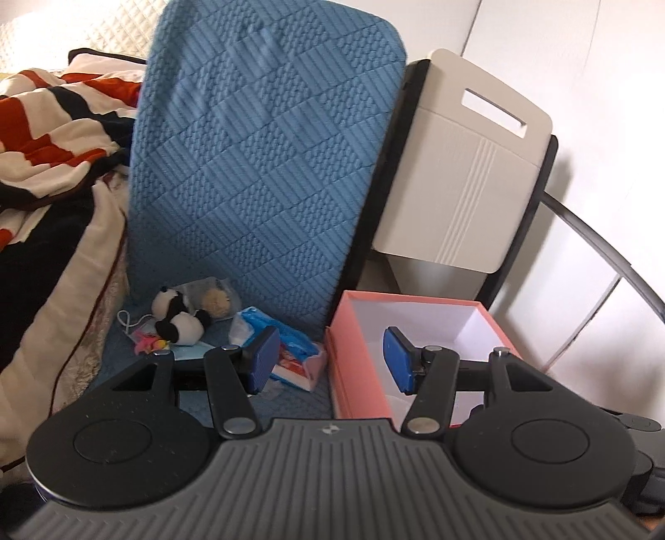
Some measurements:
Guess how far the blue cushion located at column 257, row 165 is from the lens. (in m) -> 0.403 m.
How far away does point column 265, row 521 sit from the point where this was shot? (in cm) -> 3.5 cm.
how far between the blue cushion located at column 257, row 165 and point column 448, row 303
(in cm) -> 41.2 cm.
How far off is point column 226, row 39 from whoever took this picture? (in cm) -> 30.9 cm.
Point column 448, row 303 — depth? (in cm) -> 55.9 cm.
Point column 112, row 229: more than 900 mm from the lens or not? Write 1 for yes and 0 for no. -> 0
